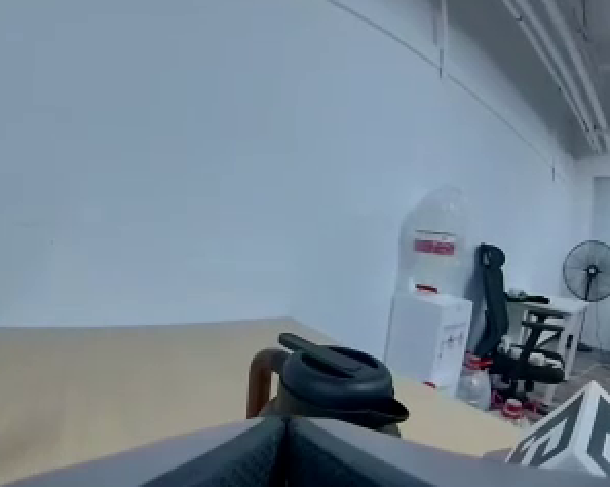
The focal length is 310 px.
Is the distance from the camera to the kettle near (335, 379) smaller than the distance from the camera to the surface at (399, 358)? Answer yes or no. yes
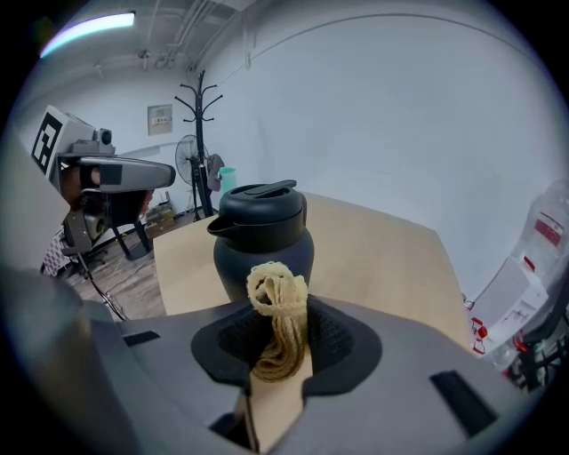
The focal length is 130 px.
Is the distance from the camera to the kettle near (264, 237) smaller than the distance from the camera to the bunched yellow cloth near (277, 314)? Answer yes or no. no
